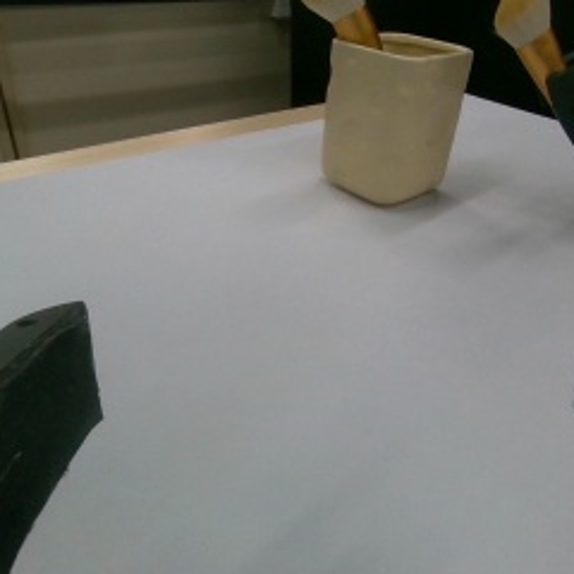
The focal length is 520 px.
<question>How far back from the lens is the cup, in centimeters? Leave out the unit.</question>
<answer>35.1</answer>
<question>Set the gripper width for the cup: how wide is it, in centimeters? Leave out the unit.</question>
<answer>9.9</answer>
